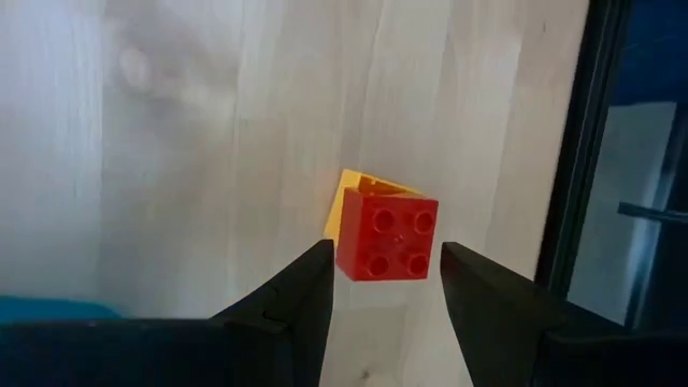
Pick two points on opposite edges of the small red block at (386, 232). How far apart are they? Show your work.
Real size ≈ 3.6 cm
Edge pixels: (340, 226), (433, 239)
Size in pixels = sqrt((433 - 340)^2 + (239 - 226)^2) = 94 px
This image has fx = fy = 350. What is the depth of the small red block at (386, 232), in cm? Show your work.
Distance = focal length * real size / size in pixels = 350 * 3.6 / 94 = 13.4 cm
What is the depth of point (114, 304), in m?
0.14
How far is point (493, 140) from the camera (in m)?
0.19
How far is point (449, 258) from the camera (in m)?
0.10
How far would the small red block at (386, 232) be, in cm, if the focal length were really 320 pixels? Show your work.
Distance = focal length * real size / size in pixels = 320 * 3.6 / 94 = 12.3 cm
